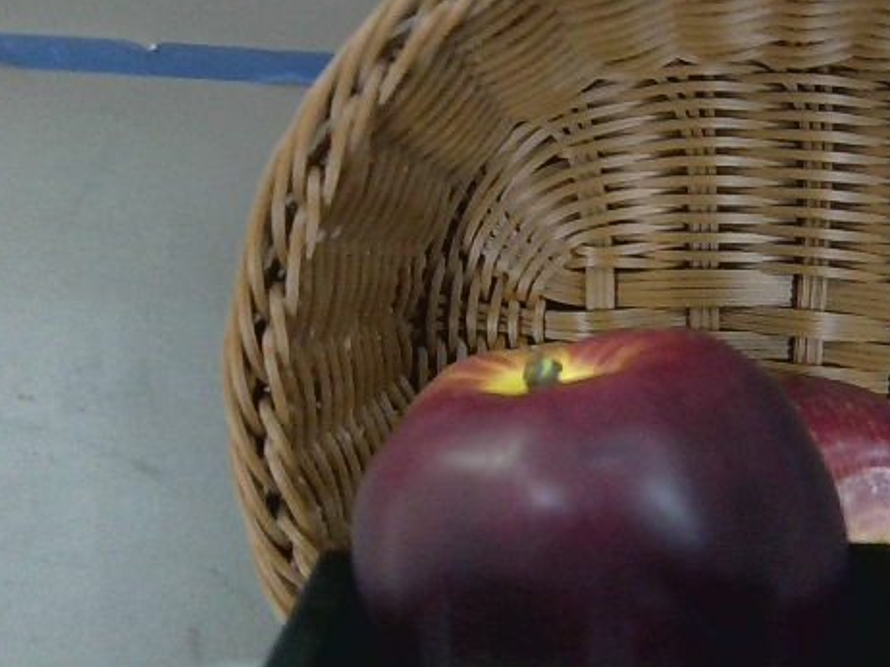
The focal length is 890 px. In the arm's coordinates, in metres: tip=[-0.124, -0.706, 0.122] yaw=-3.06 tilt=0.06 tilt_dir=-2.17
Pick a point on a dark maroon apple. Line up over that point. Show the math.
Dark maroon apple: pixel (600, 546)
Spot straight below the gripper: (603, 583)
Offset right in the image ≈ -0.004 m
Offset up in the image ≈ 0.018 m
Image right, in the arm's axes = (cos(yaw), sin(yaw)) = (cos(-3.06), sin(-3.06)) = (-0.997, -0.082)
Image up, in the arm's axes = (-sin(yaw), cos(yaw)) = (0.082, -0.997)
Move = offset right * image right + offset up * image up = -0.004 * (-0.997, -0.082) + 0.018 * (0.082, -0.997) = (0.005, -0.018) m
New position = tip + move = (-0.124, -0.706) + (0.005, -0.018) = (-0.119, -0.724) m
Distance to move = sqrt(0.005^2 + (-0.018)^2) = 0.019 m
Lined up before the move (within 0.02 m)? 0.019 < 0.02, so yes
